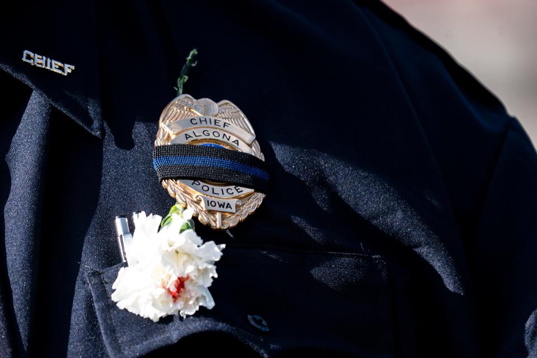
1. Between the gold badge at x=210, y=160 and point x=374, y=48, which is nearer the lens?
The gold badge at x=210, y=160.
2. the depth at the silver 'chief' collar pin? In centimetres, please. Roughly is fine. Spell it out.
Fifty-two centimetres.
3. What's the distance to the white carnation from the camera position? In centimetres, please. Roughly is fine. Spell it out.
Forty-seven centimetres.
4. Is point x=169, y=277 in front of point x=434, y=258, as seen from the camera?
Yes.
5. what is distance of point x=415, y=169 to the camera
In centimetres, please. Roughly is fine. Spell it out.
Fifty-eight centimetres.
6. How much is the distance from the gold badge at x=210, y=160 to the white carnation at x=166, y=269? In centimetres, please. Roughly is fine. Spell it out.
Seven centimetres.
